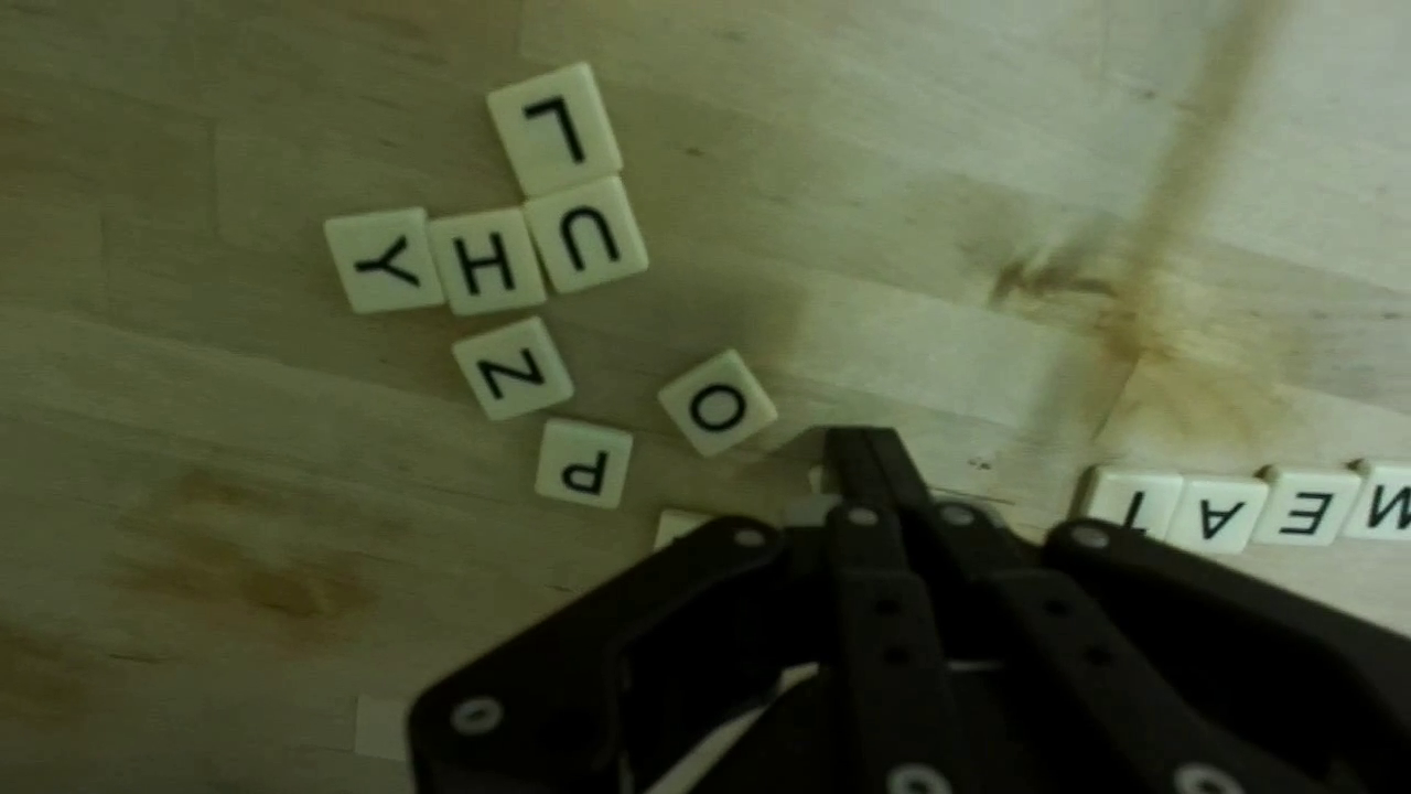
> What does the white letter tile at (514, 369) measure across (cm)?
1.9
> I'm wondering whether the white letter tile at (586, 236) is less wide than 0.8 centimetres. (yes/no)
no
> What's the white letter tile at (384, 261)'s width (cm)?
1.8
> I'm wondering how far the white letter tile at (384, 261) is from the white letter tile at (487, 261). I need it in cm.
1.9
